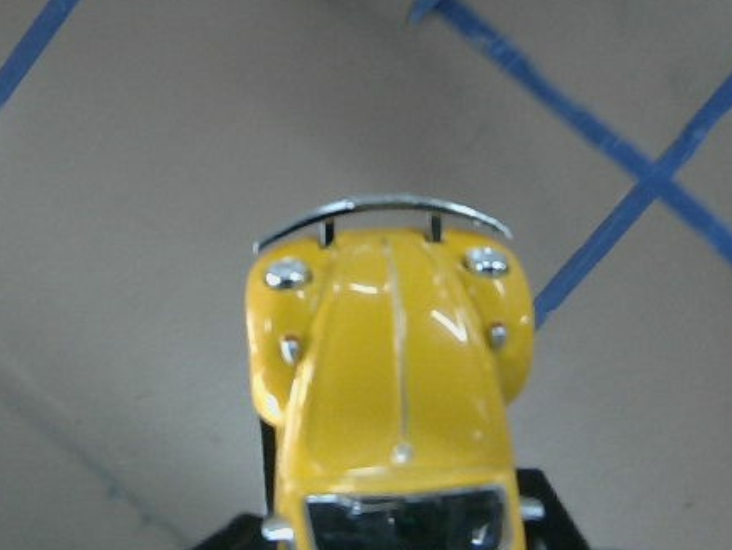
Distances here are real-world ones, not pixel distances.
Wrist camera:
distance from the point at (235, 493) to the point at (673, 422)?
0.197 meters
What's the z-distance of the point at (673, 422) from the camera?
0.353 meters
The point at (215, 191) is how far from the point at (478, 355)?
0.217 meters
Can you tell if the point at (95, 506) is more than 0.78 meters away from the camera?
no
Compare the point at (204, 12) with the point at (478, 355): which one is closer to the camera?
the point at (478, 355)
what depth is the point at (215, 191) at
0.327 meters
